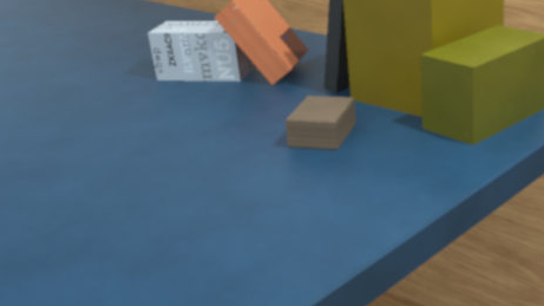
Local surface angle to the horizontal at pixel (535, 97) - 90°
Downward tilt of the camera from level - 24°
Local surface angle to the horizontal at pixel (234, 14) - 89°
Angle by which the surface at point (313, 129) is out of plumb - 0°
